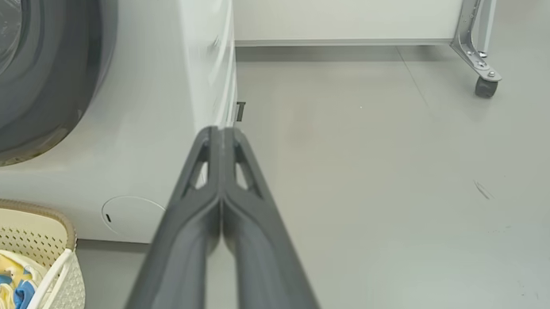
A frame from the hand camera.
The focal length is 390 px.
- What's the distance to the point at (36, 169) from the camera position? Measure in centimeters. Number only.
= 49.5
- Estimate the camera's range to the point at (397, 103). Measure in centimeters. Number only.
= 100.3
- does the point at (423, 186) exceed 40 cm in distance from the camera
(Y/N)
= Y
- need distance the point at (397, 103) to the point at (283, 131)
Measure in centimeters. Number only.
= 29.6
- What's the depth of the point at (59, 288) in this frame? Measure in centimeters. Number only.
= 41.9
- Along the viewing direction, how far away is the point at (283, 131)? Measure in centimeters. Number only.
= 90.7
